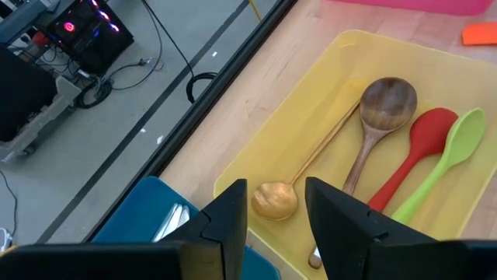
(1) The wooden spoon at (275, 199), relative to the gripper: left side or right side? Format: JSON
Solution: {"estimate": "right"}
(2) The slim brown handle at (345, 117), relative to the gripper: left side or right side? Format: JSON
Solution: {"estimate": "right"}
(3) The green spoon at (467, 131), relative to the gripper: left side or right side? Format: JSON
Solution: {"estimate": "right"}
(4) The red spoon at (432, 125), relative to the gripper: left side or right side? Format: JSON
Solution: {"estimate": "right"}
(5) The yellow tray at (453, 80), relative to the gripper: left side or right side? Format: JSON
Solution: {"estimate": "right"}
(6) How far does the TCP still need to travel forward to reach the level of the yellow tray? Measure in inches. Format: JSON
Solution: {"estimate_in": 8.4}
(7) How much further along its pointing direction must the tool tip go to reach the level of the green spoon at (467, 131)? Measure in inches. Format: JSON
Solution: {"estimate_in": 5.5}
